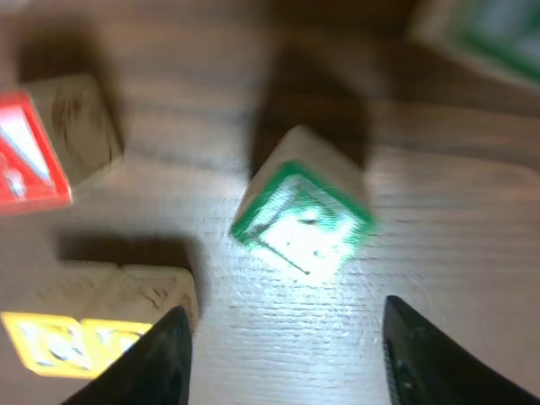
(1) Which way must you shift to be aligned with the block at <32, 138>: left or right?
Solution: Left.
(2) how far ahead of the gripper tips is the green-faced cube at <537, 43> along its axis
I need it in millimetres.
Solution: 6 millimetres.
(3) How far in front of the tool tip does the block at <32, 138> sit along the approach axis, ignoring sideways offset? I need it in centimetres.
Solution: 2.0 centimetres.
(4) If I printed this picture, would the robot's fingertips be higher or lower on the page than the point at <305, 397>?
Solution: Higher.
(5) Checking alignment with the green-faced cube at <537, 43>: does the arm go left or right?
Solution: Right.
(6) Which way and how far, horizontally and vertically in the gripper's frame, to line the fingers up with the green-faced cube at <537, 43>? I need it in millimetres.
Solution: Right 51 millimetres; up 70 millimetres.
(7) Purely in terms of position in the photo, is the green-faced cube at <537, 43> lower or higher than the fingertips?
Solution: Higher.
